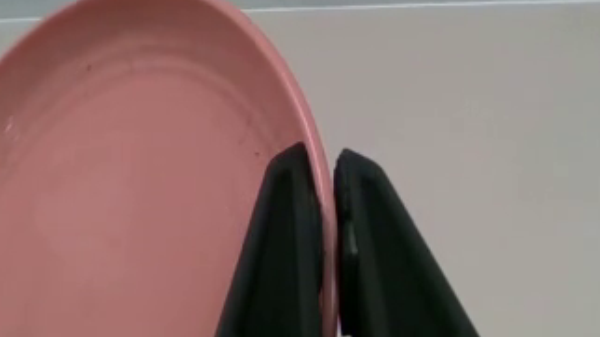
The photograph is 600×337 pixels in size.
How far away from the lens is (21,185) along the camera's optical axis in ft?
0.58

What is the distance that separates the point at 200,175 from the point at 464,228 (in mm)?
336

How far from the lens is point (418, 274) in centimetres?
9.1

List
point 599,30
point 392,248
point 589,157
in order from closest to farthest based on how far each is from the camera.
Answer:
point 392,248, point 589,157, point 599,30

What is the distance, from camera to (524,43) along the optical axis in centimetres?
63.3

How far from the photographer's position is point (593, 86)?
0.55m

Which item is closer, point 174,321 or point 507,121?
point 174,321

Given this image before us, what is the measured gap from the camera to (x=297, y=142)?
12.3cm

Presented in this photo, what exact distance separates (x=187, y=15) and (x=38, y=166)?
0.224 ft

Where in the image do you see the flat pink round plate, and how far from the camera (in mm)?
(101,259), 160 mm

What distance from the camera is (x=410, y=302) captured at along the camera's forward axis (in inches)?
3.46

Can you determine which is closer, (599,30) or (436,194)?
(436,194)

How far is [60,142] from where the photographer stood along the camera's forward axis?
17.4cm

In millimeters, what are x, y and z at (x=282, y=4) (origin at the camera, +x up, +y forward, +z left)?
(228, 857, 27)

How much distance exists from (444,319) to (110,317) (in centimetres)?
10.0

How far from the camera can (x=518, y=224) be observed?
0.44m

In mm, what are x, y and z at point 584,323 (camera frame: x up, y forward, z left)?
(-93, 365, -169)

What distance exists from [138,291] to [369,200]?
0.243 feet
